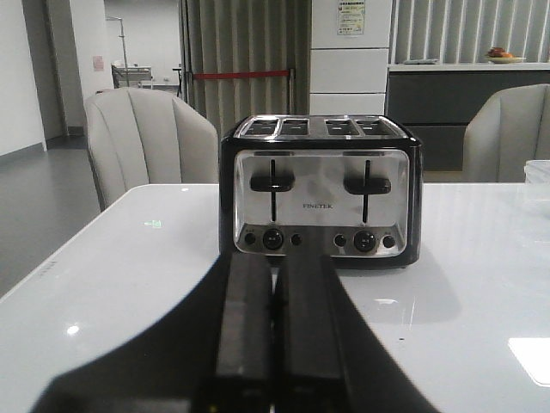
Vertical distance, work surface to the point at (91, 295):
0.0 centimeters.
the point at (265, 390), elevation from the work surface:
21.4 centimeters.
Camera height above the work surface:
26.6 centimeters.
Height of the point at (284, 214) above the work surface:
8.0 centimeters.
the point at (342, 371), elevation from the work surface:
21.6 centimeters.
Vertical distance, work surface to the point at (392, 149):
16.2 centimeters.
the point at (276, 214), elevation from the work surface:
7.9 centimeters.
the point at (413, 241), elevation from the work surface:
4.6 centimeters.
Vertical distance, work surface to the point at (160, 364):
22.0 centimeters.
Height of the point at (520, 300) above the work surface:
0.0 centimeters.
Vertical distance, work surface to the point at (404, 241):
4.7 centimeters.
